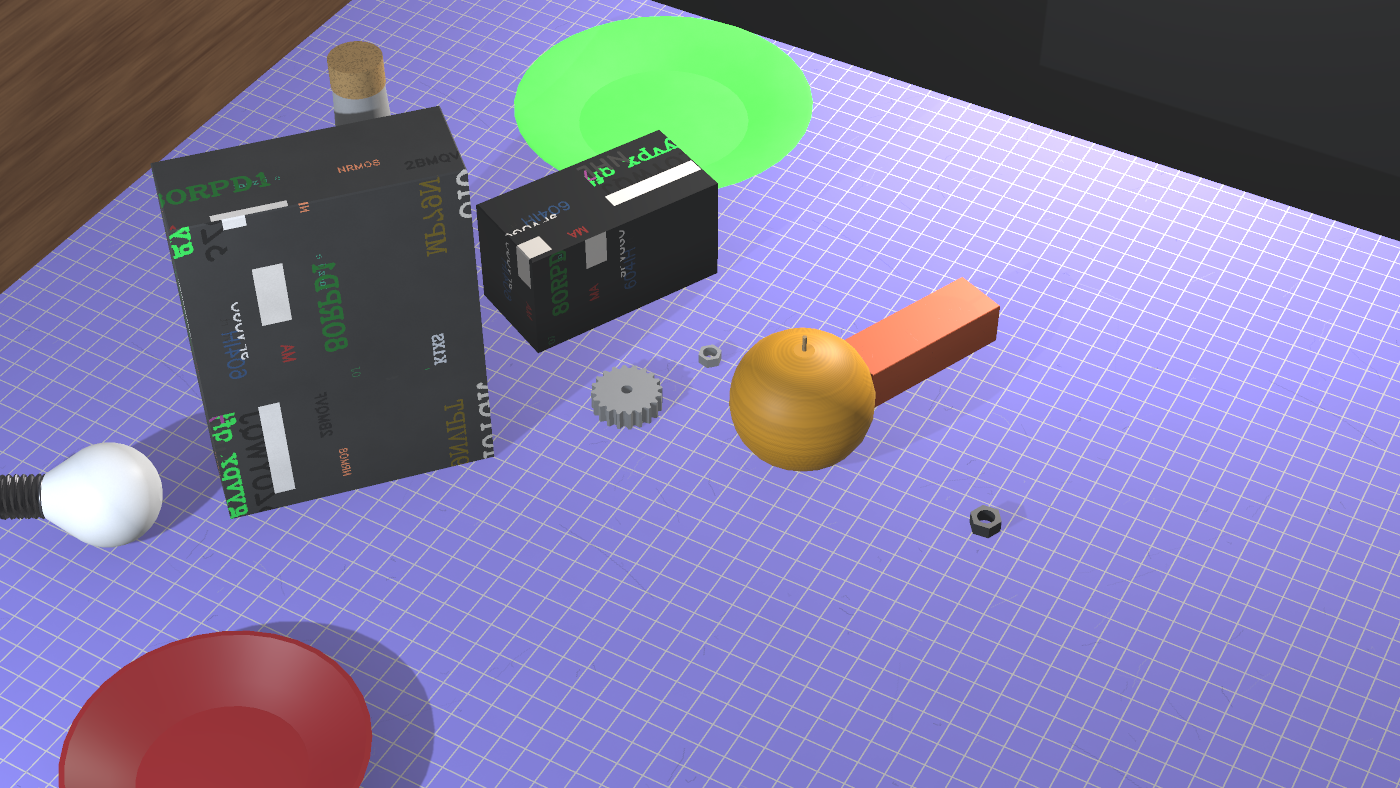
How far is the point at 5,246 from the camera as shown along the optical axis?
5.117 ft

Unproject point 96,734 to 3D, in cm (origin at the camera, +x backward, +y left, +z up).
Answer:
(-113.9, 30.8, -17.4)

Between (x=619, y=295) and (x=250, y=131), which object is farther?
(x=250, y=131)

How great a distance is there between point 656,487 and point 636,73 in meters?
0.40

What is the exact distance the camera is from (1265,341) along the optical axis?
1.38 metres

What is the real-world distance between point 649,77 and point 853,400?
1.338 feet

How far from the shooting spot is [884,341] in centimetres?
133.5

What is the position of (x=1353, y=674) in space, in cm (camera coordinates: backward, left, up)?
(-118.8, -34.8, -15.0)

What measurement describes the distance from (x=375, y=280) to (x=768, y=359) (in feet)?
0.74

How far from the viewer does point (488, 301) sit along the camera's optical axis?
140.5 centimetres

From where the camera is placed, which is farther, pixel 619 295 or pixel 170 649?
pixel 619 295

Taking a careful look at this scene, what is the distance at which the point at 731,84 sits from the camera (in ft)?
5.12

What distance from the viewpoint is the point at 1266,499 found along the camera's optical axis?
128.0 centimetres

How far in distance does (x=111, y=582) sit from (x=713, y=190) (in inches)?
16.88

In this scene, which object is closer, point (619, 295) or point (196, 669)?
point (196, 669)

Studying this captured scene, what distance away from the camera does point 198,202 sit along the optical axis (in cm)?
113.9

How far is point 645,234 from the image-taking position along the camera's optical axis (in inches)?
53.61
